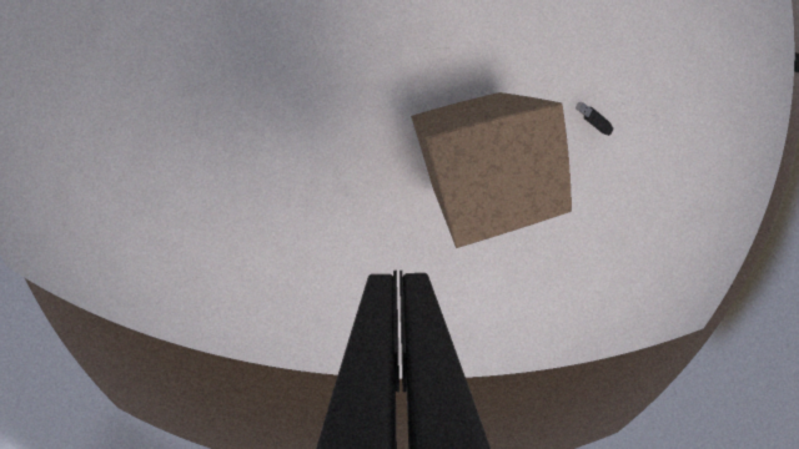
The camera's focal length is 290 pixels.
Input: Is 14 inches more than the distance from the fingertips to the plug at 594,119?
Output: Yes
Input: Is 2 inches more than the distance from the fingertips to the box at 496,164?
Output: No
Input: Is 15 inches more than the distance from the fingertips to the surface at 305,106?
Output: Yes
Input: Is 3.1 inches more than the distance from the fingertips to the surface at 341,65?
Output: No
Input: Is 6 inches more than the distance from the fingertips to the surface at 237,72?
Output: No
